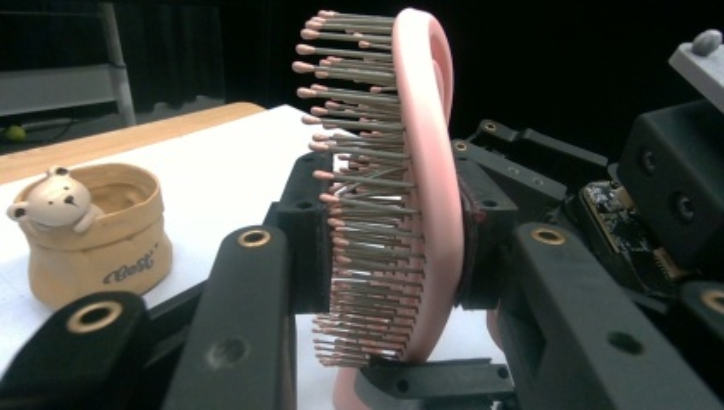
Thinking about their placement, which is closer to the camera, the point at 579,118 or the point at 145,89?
the point at 579,118

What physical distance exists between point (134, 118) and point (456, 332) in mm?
1797

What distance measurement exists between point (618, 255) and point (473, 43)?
107.2 cm

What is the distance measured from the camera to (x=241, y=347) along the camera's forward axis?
0.166 ft

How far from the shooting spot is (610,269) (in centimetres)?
12.3

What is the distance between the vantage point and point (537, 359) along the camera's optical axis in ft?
0.228

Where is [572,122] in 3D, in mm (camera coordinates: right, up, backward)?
(557, 217, -967)

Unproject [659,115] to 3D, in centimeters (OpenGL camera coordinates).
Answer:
(9.0, 2.7, -11.1)

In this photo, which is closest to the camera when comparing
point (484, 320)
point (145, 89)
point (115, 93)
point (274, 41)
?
point (484, 320)

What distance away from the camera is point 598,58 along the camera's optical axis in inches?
35.18

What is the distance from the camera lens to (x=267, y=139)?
0.514 metres

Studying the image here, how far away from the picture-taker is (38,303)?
25.0 cm

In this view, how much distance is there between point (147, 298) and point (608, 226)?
285 mm

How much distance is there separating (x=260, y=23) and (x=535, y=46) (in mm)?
909

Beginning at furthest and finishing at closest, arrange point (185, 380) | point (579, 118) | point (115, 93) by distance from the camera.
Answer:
point (115, 93)
point (579, 118)
point (185, 380)

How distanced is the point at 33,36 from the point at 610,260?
1826mm

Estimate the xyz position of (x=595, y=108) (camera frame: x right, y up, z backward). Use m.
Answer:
(0.592, 0.243, -0.928)

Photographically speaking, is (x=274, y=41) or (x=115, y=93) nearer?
(x=274, y=41)

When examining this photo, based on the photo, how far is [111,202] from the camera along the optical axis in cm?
27.5

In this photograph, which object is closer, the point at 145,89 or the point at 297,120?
the point at 297,120

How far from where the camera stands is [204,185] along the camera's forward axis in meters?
0.398

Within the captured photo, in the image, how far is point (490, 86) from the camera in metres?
1.060
